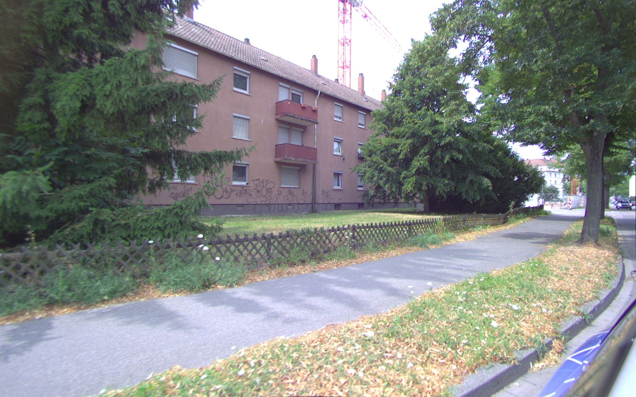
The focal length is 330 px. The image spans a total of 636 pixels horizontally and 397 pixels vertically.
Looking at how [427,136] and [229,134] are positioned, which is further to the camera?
[427,136]

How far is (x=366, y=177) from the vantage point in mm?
22965

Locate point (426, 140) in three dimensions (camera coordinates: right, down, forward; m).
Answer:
(8.23, -3.85, 24.00)

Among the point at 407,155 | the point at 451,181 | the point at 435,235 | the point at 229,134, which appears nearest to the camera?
the point at 435,235

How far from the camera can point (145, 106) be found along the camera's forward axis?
6333mm

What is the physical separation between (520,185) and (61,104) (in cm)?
2731

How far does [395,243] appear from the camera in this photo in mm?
8512

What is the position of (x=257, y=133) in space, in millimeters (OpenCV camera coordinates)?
(-3624, -3758, 21026)

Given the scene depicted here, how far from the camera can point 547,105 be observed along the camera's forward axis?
9824mm

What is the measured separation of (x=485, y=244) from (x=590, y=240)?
288 centimetres

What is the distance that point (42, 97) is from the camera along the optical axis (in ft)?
19.7

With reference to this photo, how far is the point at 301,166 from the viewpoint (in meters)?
24.0

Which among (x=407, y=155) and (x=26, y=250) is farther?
(x=407, y=155)

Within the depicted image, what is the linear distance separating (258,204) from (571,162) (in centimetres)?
5010

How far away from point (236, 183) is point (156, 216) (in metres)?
14.2

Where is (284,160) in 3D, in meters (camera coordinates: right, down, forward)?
(-2.03, -2.25, 22.58)

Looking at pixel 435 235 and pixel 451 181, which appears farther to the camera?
pixel 451 181

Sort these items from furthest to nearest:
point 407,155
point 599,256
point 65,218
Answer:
point 407,155 > point 599,256 > point 65,218

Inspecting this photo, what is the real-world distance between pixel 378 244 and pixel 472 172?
50.6 feet

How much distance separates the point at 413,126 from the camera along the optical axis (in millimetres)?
20381

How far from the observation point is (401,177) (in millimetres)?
21955

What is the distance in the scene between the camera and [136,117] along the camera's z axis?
21.0 ft

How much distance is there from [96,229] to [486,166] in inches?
866
